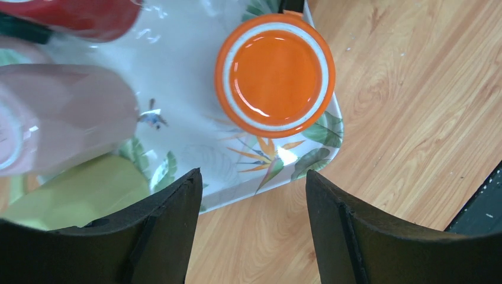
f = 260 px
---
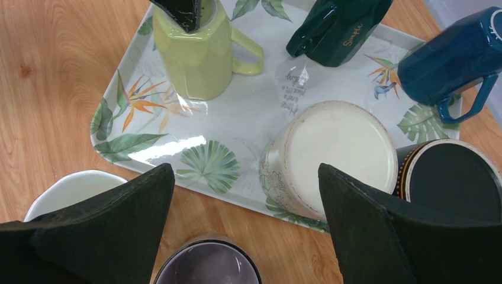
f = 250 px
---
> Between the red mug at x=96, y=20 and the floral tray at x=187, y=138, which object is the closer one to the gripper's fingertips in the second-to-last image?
the floral tray
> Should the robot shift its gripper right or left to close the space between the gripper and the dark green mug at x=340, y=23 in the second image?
right
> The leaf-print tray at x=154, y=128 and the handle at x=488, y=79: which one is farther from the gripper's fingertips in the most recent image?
the handle
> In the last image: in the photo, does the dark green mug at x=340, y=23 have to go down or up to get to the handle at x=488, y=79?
down
